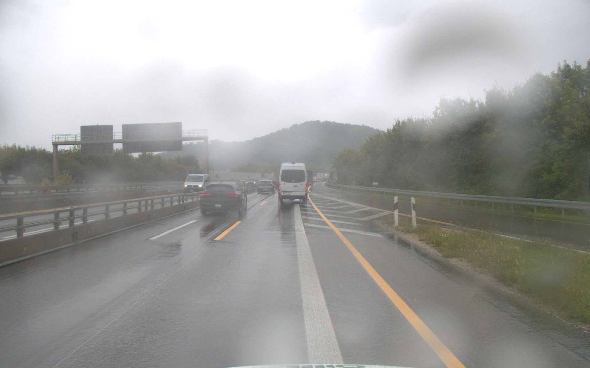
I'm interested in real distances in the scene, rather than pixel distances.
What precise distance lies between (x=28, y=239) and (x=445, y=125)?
3774 cm

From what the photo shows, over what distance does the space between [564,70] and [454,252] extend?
34.5 metres

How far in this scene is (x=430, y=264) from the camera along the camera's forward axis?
9390 millimetres

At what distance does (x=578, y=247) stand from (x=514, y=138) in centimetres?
2257

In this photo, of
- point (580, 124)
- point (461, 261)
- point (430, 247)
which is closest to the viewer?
point (461, 261)

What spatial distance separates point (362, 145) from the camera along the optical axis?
67.3 metres

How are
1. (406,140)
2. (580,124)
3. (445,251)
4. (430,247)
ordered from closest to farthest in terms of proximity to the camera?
1. (445,251)
2. (430,247)
3. (580,124)
4. (406,140)

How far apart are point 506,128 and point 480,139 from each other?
2.58m

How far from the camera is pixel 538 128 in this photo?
30776 millimetres

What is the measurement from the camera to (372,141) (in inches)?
2686

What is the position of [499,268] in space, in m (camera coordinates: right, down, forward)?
(3.34, 1.40, 8.28)

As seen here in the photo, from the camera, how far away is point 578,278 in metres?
7.42

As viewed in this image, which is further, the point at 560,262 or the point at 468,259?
the point at 468,259

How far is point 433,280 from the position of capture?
762 centimetres

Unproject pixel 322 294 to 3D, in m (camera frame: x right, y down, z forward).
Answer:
(0.32, 1.49, 6.82)

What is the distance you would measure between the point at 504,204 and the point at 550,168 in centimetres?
345

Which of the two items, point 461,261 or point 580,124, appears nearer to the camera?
point 461,261

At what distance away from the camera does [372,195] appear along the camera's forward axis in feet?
175

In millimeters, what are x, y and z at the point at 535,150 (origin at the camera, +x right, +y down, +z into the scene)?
(14157, -1755, 29857)

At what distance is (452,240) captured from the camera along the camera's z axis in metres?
11.1

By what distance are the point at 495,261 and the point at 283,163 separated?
78.7ft

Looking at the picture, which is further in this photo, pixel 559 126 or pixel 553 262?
pixel 559 126

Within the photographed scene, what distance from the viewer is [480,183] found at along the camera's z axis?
117 ft
